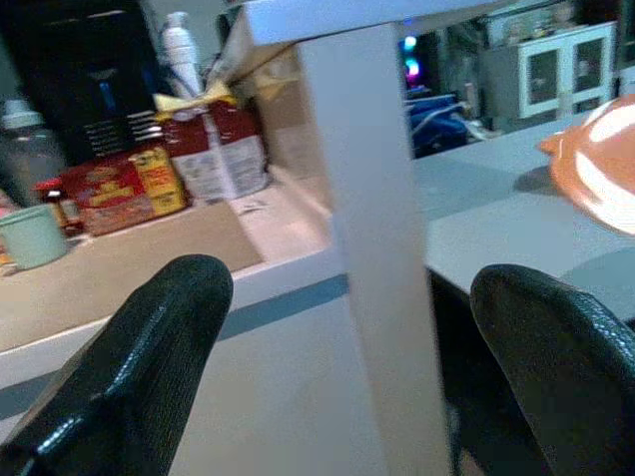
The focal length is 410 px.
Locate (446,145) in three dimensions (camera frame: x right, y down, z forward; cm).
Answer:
(35.1, -25.2, 110.3)

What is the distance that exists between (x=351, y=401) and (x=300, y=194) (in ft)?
0.879

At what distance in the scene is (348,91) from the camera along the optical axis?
1.189 feet

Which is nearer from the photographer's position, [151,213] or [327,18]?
[327,18]

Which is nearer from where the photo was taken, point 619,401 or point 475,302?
point 619,401

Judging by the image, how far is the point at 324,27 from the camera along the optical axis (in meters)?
0.369

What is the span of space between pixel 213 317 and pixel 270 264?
309 mm

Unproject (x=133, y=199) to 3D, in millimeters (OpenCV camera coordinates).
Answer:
(-302, -64, 669)

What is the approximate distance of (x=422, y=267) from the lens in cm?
42.9

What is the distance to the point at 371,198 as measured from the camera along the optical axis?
15.82 inches

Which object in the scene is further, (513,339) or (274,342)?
(274,342)

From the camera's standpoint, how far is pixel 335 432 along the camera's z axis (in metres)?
0.474

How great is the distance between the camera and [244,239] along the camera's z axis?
0.483 meters

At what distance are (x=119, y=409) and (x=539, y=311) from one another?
2.89 inches

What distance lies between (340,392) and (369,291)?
0.124 meters

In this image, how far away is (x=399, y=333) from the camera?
0.442 meters

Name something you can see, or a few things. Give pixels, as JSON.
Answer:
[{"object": "pale green cup", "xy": [33, 235]}]

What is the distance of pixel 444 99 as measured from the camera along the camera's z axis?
1074mm
